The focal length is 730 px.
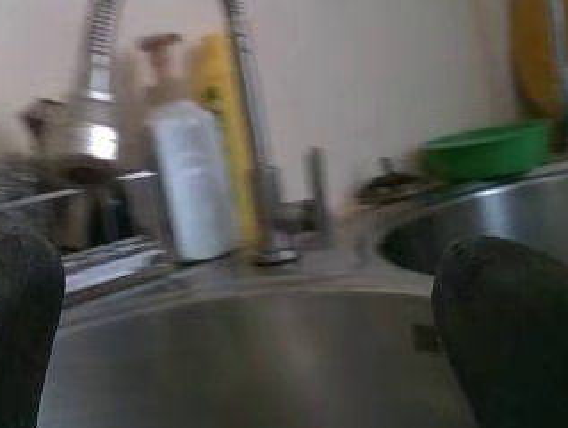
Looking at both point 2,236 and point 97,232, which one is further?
point 97,232

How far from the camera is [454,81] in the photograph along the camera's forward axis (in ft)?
2.90

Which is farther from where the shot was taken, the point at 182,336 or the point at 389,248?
the point at 389,248

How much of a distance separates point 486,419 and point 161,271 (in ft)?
1.57

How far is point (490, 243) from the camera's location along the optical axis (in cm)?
10.0

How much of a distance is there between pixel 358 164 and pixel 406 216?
5.14 inches

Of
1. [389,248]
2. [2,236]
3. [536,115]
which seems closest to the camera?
[2,236]

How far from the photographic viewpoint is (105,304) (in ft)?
1.68

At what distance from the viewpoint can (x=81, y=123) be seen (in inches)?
13.58

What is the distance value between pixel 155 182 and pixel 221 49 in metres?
0.14

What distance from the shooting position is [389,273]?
0.51 metres

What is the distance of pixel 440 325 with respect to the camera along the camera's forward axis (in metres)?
0.11

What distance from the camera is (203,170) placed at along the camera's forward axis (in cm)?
58.7

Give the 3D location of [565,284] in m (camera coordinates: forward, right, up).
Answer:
(0.081, 0.030, -0.007)

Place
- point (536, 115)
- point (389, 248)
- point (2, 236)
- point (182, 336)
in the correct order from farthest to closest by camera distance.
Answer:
point (536, 115)
point (389, 248)
point (182, 336)
point (2, 236)

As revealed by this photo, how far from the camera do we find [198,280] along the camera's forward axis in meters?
0.55

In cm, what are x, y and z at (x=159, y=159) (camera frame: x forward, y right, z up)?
(57.1, -9.9, 4.3)

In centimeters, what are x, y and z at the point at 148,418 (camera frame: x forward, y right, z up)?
(49.0, -9.2, -13.8)

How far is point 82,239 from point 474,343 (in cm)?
45.6

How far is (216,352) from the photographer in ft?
1.66

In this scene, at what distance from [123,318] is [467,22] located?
60.4 cm

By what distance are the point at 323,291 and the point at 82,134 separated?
0.693ft
